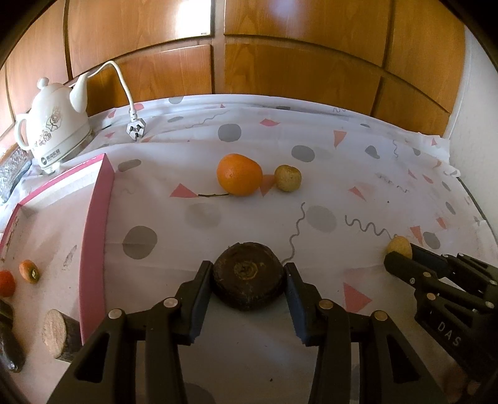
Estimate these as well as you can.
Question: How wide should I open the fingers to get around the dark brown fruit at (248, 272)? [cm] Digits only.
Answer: 4.0

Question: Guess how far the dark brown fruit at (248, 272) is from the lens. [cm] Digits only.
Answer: 10.1

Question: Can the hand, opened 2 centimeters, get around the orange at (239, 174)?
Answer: No.

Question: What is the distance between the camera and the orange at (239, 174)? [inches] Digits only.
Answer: 6.0

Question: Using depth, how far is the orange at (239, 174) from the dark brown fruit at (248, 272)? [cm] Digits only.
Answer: 8.3

